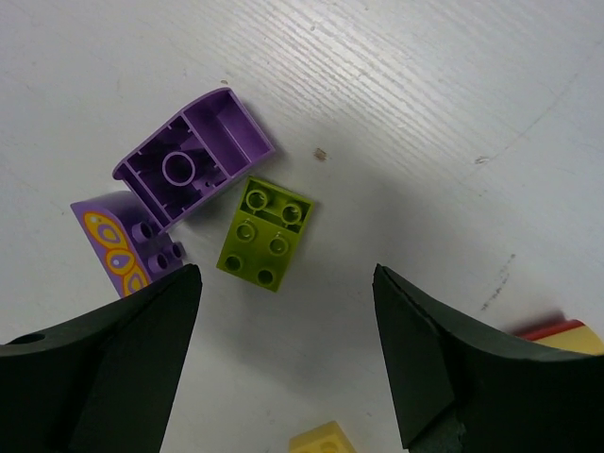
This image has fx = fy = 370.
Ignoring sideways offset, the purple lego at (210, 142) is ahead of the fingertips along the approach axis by 3.2 cm.
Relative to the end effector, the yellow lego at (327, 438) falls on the right.
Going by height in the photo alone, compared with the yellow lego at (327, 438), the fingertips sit higher.
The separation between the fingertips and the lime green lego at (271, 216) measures 3.3 cm.
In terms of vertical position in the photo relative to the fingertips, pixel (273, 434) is further down.
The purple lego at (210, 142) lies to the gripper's left.
